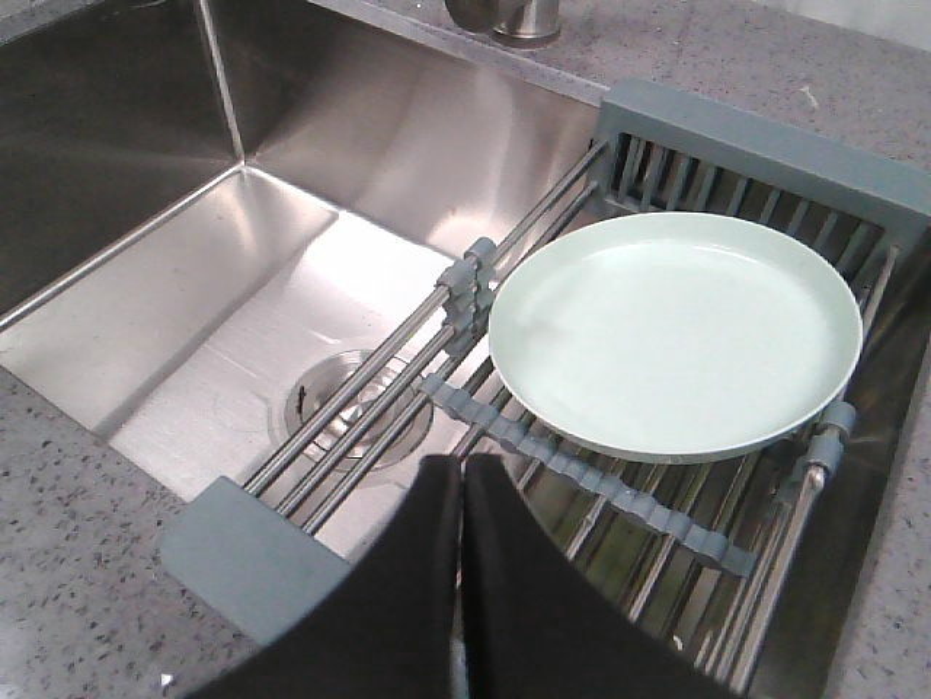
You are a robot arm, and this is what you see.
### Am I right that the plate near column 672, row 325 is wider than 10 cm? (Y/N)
Y

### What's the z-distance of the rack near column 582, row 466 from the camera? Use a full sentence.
Relative to the camera, the rack near column 582, row 466 sits at a depth of 36.3 cm.

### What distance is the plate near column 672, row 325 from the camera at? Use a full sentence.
Along the camera's viewing axis, the plate near column 672, row 325 is 40.0 cm out.

